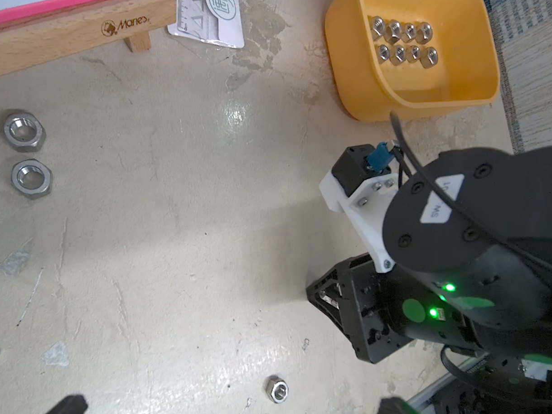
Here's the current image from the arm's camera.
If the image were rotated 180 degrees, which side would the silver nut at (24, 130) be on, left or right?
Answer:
right
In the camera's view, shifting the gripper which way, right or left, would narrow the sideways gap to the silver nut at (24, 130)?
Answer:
left
